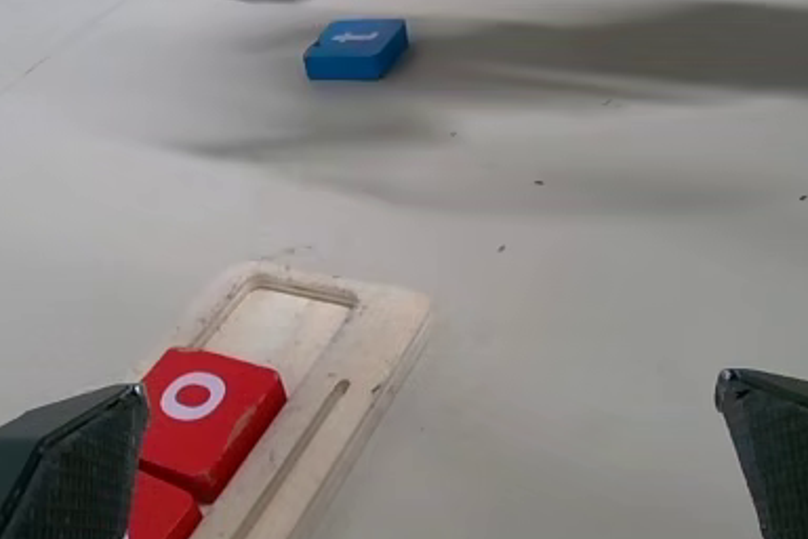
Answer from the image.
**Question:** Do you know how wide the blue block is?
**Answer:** About 3.3 centimetres.

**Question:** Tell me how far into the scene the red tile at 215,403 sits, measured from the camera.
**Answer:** The camera is 17.1 centimetres from the red tile at 215,403.

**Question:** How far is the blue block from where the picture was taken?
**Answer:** 28.1 centimetres or so.

